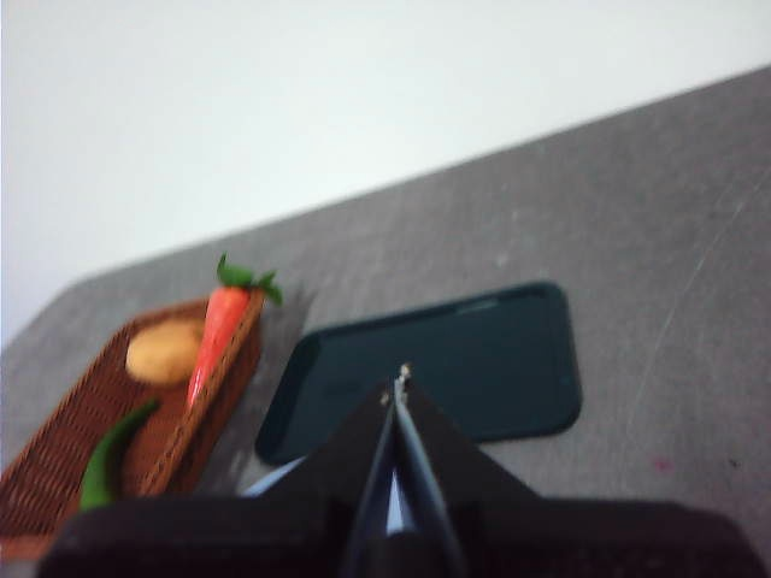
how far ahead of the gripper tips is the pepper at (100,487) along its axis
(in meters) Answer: About 0.263 meters
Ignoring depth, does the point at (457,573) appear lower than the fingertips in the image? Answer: Yes
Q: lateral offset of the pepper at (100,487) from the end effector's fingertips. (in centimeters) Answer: Left: 24.8 centimeters
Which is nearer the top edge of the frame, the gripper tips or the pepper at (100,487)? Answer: The gripper tips
